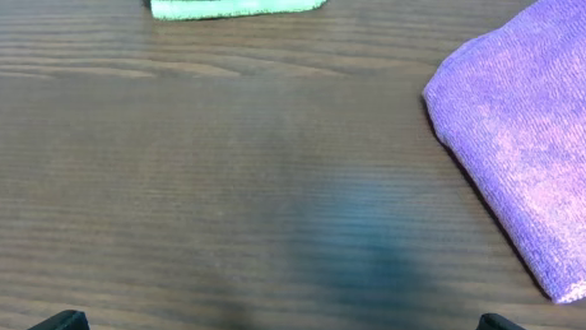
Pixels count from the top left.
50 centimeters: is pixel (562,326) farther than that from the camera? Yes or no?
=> No
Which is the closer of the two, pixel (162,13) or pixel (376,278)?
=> Pixel (376,278)
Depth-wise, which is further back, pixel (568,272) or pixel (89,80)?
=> Pixel (89,80)
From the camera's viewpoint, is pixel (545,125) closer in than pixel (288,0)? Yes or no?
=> Yes
